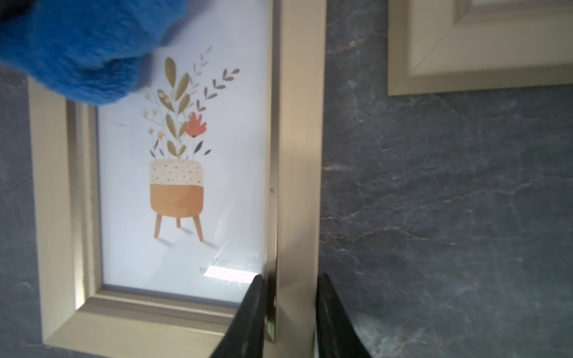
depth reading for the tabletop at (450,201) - 0.09 m
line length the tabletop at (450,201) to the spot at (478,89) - 0.05 m
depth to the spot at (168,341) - 0.10 m
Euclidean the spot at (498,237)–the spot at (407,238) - 0.04 m
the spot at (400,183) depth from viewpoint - 0.09 m
